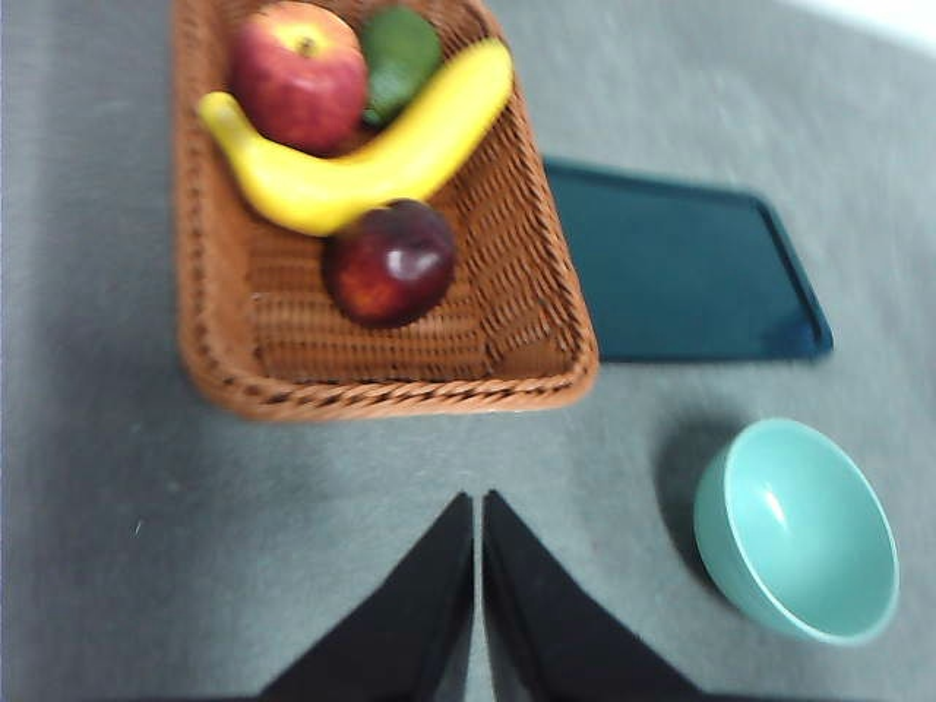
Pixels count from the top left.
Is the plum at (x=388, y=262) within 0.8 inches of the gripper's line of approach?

nope

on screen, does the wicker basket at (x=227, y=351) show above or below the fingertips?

above

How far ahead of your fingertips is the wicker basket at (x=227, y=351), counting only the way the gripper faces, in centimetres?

approx. 14.6 centimetres

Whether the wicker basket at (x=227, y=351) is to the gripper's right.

nope

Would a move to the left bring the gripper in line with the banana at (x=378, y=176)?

yep

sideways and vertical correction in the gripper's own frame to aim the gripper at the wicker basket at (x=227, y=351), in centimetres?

left 10.2 centimetres and down 2.3 centimetres

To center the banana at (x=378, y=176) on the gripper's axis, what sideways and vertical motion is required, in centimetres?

left 5.4 centimetres and up 3.5 centimetres

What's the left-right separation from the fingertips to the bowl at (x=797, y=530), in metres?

right 0.199 metres

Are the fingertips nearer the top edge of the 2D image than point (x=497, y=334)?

nope

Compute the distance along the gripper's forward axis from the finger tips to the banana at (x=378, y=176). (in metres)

approx. 0.254 metres

